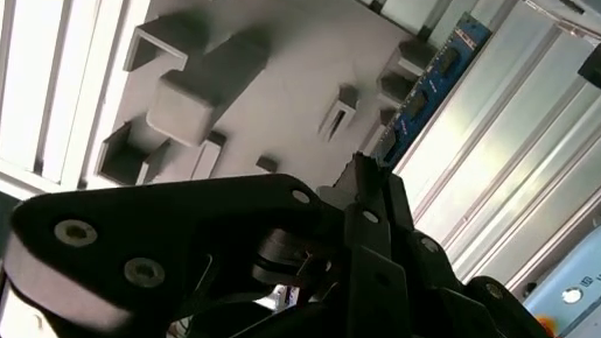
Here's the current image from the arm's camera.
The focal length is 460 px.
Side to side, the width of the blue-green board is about 1.1 cm.
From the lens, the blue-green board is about 15.7 cm away.
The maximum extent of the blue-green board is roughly 5.5 cm.
